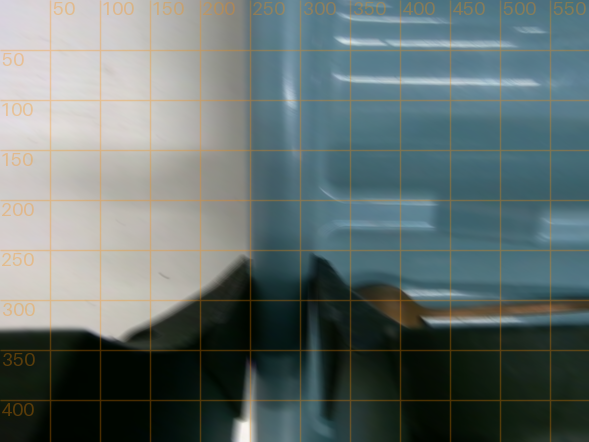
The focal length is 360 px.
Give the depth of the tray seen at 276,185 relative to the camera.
0.116 meters
